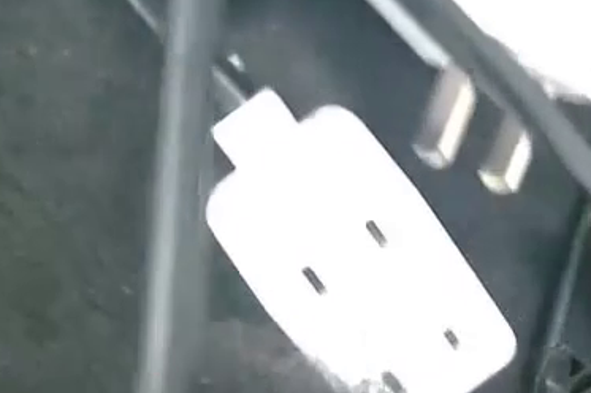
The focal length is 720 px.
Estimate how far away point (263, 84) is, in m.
0.119
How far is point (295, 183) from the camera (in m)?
0.110
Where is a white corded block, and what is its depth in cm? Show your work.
Location: (325, 228)
Endpoints: (269, 314), (422, 199)
Apparent span = √((422 − 269)² + (314 − 199)²) = 191 px
Physical span ≈ 3.1 cm
Distance from the camera = focal length × physical span / apparent span = 720 × 3.1 / 191 = 11.7 cm
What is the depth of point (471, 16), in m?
0.093
